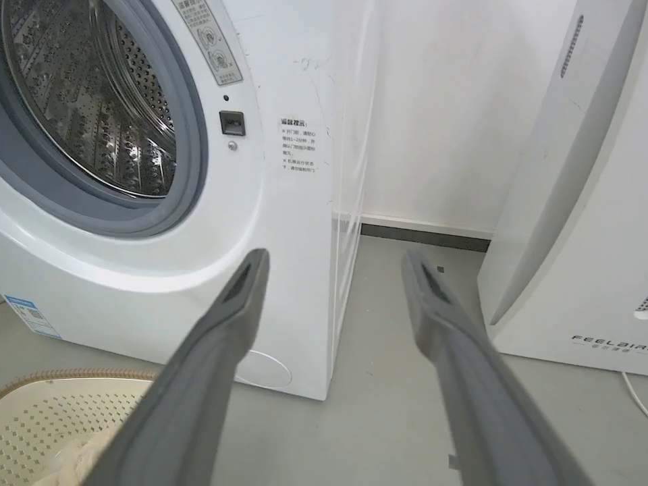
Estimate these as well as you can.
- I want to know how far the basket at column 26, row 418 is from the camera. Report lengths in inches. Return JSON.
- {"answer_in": 18.7}
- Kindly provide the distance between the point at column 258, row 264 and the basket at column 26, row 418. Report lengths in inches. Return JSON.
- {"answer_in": 24.0}
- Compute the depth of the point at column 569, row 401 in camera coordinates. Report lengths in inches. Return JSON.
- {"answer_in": 23.0}
